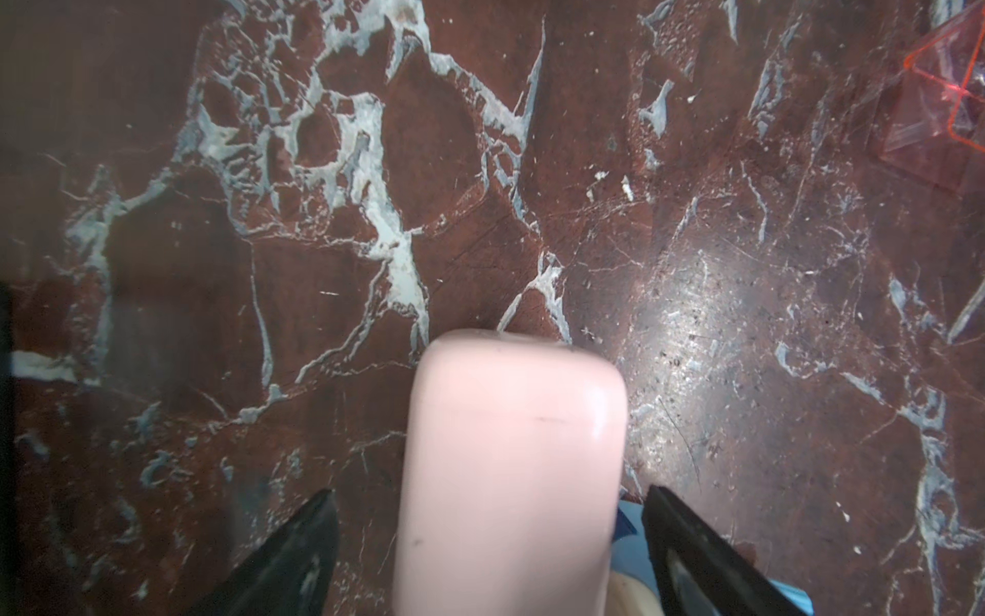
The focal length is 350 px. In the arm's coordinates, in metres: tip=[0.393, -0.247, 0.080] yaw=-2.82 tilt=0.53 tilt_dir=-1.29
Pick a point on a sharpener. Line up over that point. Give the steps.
Sharpener: at (511, 469)
Going straight down, the gripper lands at: (492, 500)
Error right in the image ≈ 0.004 m
Error up in the image ≈ 0.015 m
Image right, in the arm's axes = (cos(yaw), sin(yaw)) = (cos(-2.82), sin(-2.82)) = (-0.949, -0.316)
Image up, in the arm's axes = (-sin(yaw), cos(yaw)) = (0.316, -0.949)
Move = error right × image right + error up × image up = 0.004 × (-0.949, -0.316) + 0.015 × (0.316, -0.949) = (0.001, -0.015) m
New position = tip + move = (0.393, -0.247) + (0.001, -0.015) = (0.394, -0.262) m
Length of the move = √(0.001² + (-0.015)²) = 0.015 m
Lined up before moving (within 0.02 m)? 0.015 < 0.02, so yes
